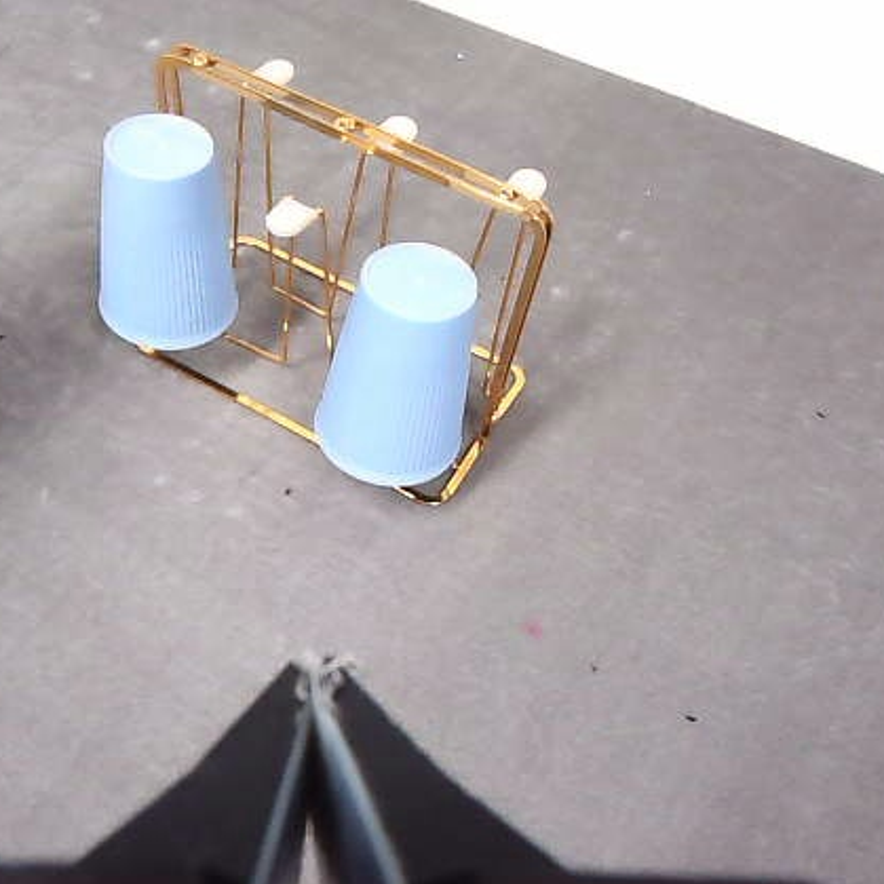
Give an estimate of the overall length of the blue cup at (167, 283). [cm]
11.7
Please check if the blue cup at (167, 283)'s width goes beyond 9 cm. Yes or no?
No
